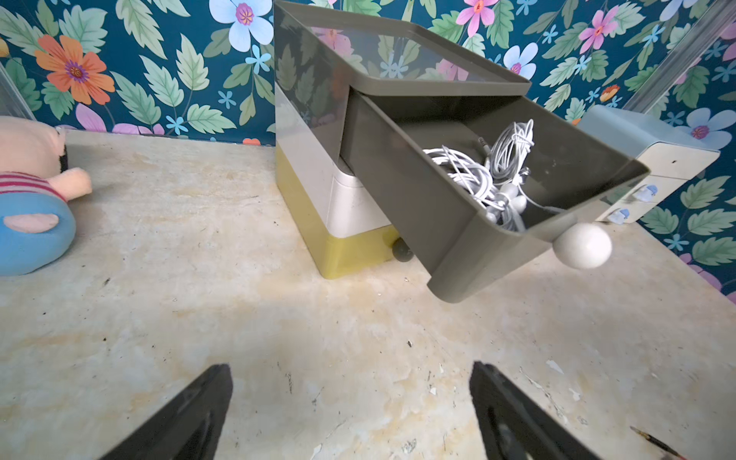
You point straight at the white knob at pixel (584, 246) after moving 5.5 inches right and 0.4 inches up.
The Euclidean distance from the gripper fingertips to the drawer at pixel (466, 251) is 3.1 inches.
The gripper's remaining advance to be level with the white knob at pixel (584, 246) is 2.9 inches.
